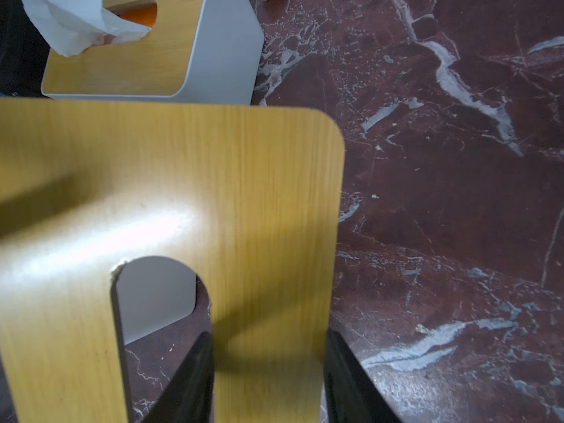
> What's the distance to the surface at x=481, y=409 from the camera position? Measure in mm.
169 millimetres
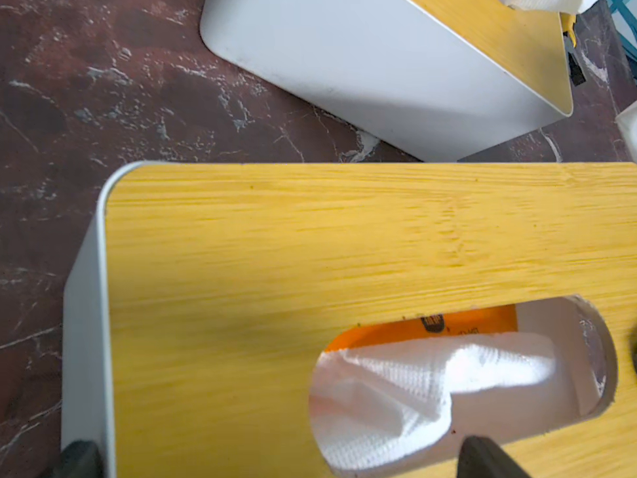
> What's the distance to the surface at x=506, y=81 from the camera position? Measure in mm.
242 millimetres
